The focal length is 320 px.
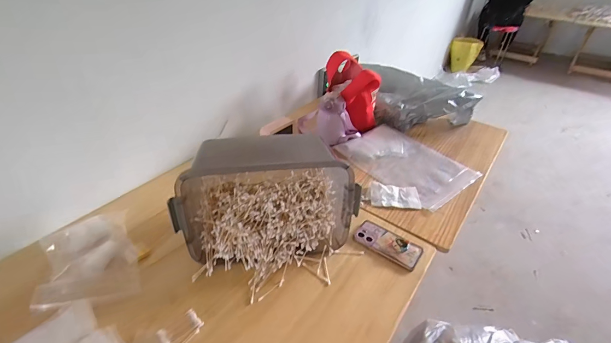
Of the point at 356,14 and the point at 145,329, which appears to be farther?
the point at 356,14

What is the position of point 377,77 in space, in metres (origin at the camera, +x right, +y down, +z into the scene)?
(0.253, -0.328, 1.113)

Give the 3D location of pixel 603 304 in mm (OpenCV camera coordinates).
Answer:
(1066, 477, 1140)

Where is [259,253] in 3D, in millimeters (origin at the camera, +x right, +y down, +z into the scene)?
(-103, 184, 715)

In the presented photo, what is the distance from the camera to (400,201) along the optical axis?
3.020 feet

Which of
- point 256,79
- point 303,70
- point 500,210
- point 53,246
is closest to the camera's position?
point 53,246

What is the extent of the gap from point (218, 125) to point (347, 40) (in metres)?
1.092

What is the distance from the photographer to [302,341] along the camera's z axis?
0.631 m

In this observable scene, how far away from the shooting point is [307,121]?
1.230 m

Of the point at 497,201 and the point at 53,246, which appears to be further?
the point at 497,201

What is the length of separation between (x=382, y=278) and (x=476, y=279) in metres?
0.787

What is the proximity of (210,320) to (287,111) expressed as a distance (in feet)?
3.065

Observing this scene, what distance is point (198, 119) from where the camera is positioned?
3.688 feet

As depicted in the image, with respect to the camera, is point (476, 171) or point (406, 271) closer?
point (406, 271)

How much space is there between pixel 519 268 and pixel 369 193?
88.5cm

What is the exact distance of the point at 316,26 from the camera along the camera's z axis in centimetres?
191.9

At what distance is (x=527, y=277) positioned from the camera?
1.315 m

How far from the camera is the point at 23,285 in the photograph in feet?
2.164

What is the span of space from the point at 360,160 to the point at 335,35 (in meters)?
1.104

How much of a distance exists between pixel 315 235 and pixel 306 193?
0.340ft

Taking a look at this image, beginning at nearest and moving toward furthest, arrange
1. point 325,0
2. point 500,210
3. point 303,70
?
point 303,70 < point 500,210 < point 325,0

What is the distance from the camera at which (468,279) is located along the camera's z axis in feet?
4.228

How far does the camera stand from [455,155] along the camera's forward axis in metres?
1.221
